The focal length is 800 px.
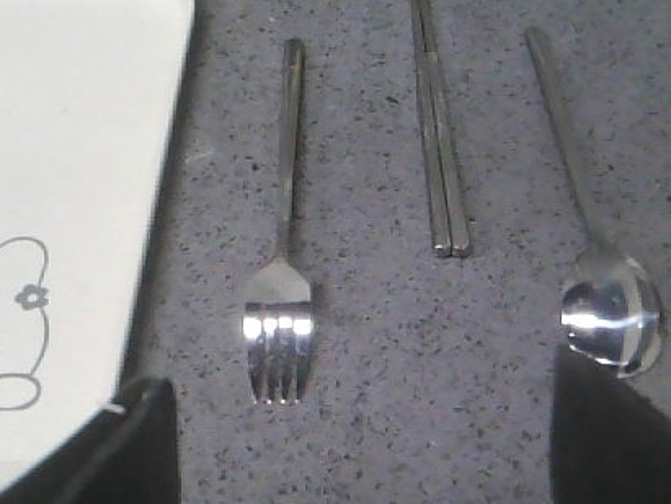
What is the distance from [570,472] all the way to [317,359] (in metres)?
0.182

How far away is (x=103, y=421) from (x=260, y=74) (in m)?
0.292

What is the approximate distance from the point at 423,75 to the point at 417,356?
14.4 centimetres

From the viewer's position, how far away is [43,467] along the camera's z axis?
0.090 meters

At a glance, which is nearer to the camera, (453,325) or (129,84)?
(453,325)

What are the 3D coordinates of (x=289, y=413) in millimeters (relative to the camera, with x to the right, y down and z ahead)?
(-15, 55, 277)

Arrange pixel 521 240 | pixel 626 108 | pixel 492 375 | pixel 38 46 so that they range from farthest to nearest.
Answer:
1. pixel 38 46
2. pixel 626 108
3. pixel 521 240
4. pixel 492 375

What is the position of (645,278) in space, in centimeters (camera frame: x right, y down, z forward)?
(11.8, 1.0, 30.4)

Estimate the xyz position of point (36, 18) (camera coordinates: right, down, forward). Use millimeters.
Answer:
(-146, -114, 394)

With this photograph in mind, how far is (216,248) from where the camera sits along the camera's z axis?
31.6 centimetres

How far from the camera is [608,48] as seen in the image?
1.242ft

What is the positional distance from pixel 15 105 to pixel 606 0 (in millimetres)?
288

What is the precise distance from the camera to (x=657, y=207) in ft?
1.060

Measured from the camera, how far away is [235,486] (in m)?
0.263

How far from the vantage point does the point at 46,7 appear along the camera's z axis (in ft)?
1.306

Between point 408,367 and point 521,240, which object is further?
point 521,240

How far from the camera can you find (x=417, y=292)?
0.303m

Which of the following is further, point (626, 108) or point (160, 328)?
point (626, 108)

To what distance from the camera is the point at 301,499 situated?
0.261 meters

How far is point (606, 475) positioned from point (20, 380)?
0.771ft

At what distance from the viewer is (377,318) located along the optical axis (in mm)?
297

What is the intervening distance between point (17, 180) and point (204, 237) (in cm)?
8.5

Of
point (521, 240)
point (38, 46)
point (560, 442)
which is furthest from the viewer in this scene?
point (38, 46)
